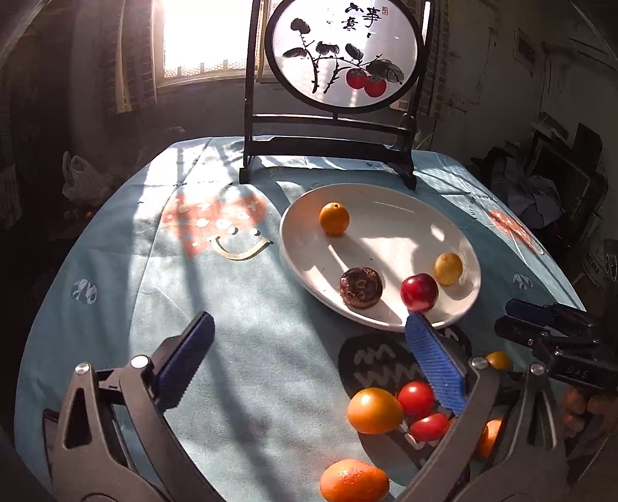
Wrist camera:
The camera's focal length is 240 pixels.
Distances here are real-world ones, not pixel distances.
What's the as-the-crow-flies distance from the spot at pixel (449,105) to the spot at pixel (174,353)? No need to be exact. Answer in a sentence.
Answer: I get 142 cm.
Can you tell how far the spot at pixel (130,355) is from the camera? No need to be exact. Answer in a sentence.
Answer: It's 16 cm away.
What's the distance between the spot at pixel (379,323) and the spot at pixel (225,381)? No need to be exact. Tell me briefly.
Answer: 14 cm
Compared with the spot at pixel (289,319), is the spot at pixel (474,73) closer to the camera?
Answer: No.
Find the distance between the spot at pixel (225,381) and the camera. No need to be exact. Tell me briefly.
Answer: 16 cm from the camera.
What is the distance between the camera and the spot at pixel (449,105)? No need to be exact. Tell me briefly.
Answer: Roughly 94 cm from the viewpoint.
